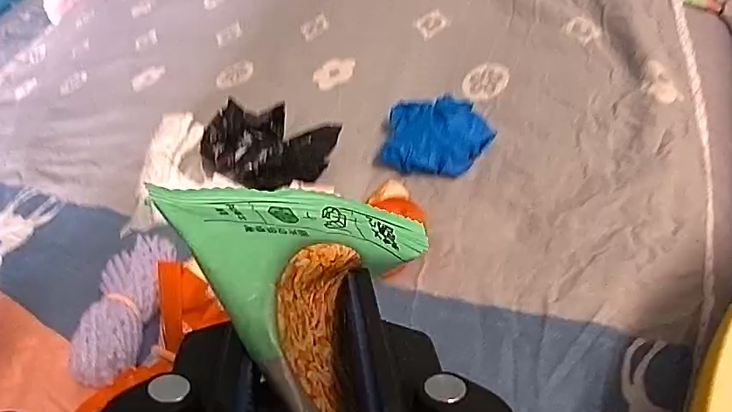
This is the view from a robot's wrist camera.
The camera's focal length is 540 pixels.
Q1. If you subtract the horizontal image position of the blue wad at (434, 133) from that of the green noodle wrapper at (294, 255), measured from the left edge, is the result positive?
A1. no

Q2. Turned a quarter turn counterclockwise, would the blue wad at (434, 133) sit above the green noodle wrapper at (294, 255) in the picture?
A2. yes

